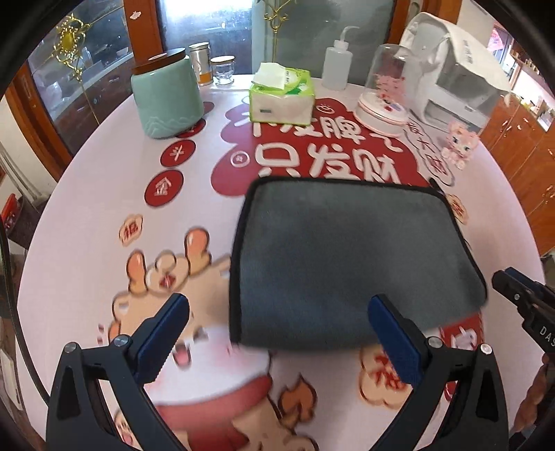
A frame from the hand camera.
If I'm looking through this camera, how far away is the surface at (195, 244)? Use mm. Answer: 208 mm
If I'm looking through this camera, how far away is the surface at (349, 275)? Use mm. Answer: 187 mm
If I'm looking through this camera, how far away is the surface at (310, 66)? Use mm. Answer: 487 mm
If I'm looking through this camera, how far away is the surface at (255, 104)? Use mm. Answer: 282 mm
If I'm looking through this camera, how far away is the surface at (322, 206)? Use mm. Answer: 227 mm
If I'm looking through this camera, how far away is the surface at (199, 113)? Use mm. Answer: 297 mm
